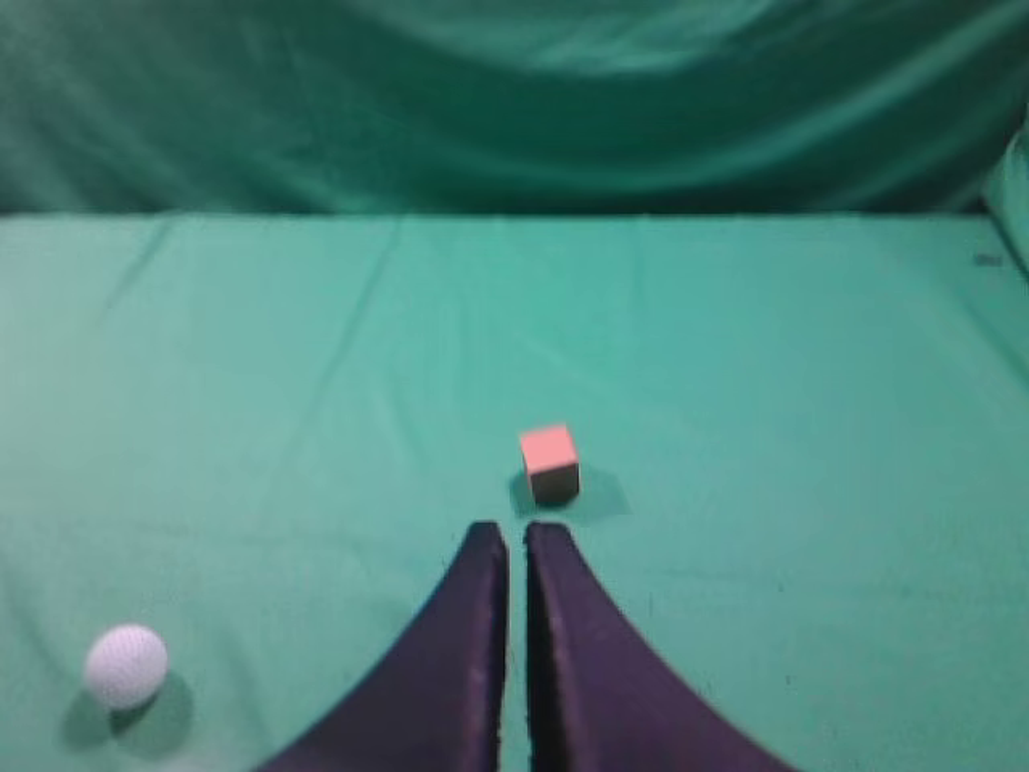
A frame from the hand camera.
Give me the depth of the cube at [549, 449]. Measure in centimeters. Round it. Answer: 46 cm
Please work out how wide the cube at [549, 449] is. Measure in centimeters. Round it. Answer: 3 cm
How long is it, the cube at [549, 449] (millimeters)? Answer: 45 mm
